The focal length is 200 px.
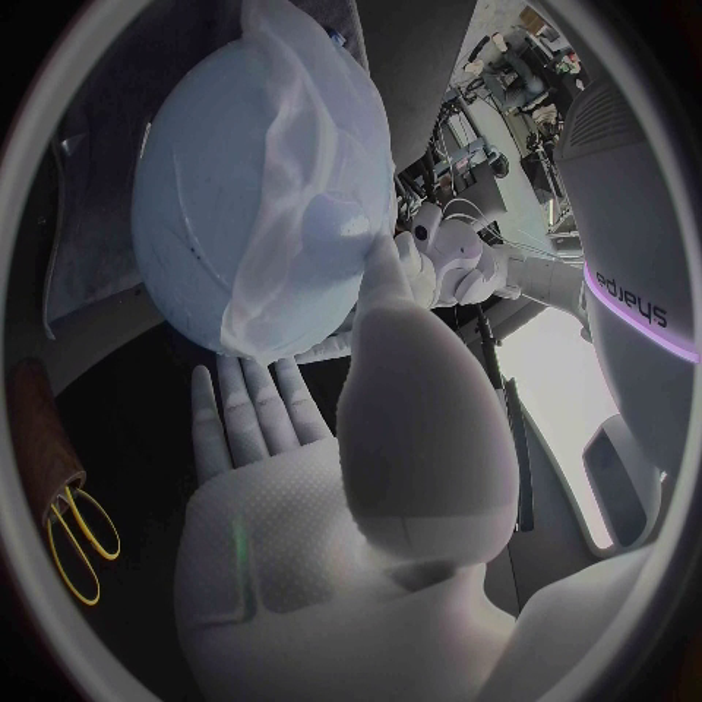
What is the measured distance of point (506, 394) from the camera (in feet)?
1.622

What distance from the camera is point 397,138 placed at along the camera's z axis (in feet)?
1.029

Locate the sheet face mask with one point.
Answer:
(315, 218)
